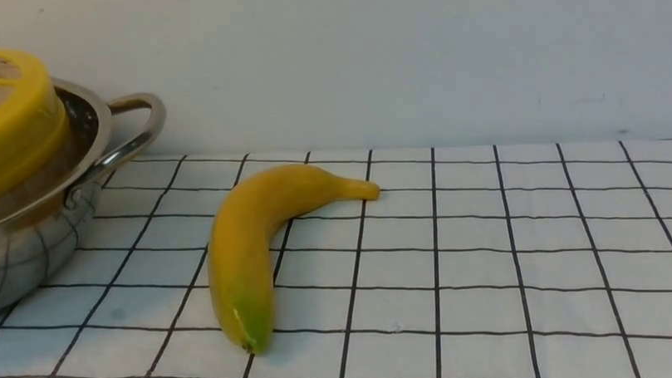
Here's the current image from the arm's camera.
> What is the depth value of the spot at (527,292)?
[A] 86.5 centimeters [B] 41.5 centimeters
B
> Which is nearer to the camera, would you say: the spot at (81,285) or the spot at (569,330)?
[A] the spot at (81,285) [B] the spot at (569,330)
B
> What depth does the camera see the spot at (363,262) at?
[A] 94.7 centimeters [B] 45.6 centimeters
B
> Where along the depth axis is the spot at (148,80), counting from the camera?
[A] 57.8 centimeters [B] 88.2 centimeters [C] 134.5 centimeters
A
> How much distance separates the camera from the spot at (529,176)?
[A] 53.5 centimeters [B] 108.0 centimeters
A
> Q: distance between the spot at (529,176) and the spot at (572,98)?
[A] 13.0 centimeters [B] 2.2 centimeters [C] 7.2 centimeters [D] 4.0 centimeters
C
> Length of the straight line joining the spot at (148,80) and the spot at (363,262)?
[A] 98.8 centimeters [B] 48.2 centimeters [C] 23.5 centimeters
C
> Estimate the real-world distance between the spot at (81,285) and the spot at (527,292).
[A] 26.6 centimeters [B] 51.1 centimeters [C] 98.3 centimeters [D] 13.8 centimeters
A
